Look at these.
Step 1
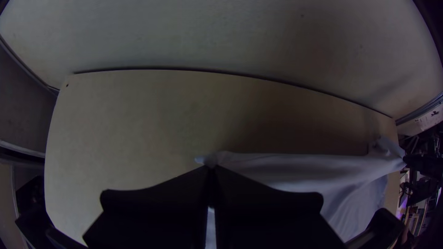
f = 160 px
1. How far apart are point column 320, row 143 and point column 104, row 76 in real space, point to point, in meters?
The direct distance between point column 320, row 143 and point column 104, row 76 works out to 0.44 meters.
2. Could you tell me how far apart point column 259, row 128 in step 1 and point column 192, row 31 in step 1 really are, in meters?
The vector from point column 259, row 128 in step 1 to point column 192, row 31 in step 1 has a length of 0.19 meters.
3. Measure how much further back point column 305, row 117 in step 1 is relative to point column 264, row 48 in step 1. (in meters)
The difference in camera distance, point column 305, row 117 in step 1 minus point column 264, row 48 in step 1, is 0.05 meters.
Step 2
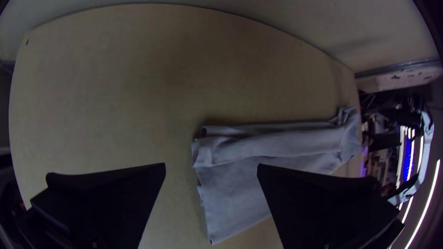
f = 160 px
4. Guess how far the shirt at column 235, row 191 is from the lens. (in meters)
The z-distance from the camera to the shirt at column 235, row 191 is 0.23 meters.
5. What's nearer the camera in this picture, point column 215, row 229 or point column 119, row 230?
The nearer to the camera, of point column 215, row 229 and point column 119, row 230, is point column 119, row 230.
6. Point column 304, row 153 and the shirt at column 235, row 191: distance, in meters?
The straight-line distance between point column 304, row 153 and the shirt at column 235, row 191 is 0.18 meters.
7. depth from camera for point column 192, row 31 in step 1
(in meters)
Relative to the camera, point column 192, row 31 in step 1 sits at a depth of 0.20 meters.
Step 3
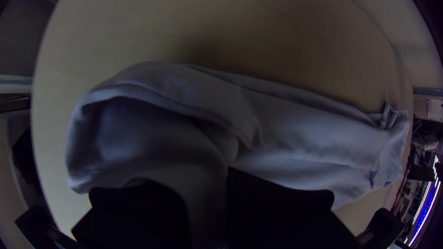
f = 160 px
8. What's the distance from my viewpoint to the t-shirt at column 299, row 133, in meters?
The z-distance from the camera to the t-shirt at column 299, row 133 is 0.13 meters.
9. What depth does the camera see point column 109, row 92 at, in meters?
Along the camera's viewing axis, point column 109, row 92 is 0.07 meters out.
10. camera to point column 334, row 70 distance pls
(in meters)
The distance from the camera to point column 334, row 70 is 0.15 meters.
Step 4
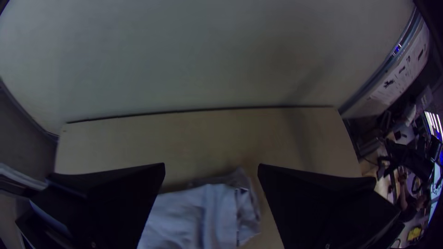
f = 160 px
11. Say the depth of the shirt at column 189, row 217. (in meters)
Relative to the camera, the shirt at column 189, row 217 sits at a depth of 0.34 meters.
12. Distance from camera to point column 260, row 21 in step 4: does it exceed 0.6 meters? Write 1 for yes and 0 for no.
0
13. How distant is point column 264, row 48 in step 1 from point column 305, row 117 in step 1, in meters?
The Euclidean distance from point column 305, row 117 in step 1 to point column 264, row 48 in step 1 measures 0.15 meters.
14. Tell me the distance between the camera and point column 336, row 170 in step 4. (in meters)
The photo places point column 336, row 170 in step 4 at a depth of 0.48 meters.
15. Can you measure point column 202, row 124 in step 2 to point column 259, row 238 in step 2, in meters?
The distance separating point column 202, row 124 in step 2 and point column 259, row 238 in step 2 is roughly 0.25 meters.
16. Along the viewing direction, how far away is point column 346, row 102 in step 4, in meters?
The camera sees point column 346, row 102 in step 4 at a depth of 0.66 meters.
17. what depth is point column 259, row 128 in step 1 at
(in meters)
The depth of point column 259, row 128 in step 1 is 0.25 meters.
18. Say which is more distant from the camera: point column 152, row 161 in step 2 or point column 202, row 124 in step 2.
Depth comparison of point column 152, row 161 in step 2 and point column 202, row 124 in step 2: the farther is point column 202, row 124 in step 2.
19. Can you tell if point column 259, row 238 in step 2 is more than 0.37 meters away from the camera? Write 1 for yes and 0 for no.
0
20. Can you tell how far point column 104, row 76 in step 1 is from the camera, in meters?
The depth of point column 104, row 76 in step 1 is 0.25 meters.
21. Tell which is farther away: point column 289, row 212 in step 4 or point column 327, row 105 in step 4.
In terms of distance to the camera, between point column 289, row 212 in step 4 and point column 327, row 105 in step 4 the larger belongs to point column 327, row 105 in step 4.
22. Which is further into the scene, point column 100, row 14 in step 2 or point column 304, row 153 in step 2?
Comparing point column 304, row 153 in step 2 and point column 100, row 14 in step 2, the more distant object is point column 304, row 153 in step 2.
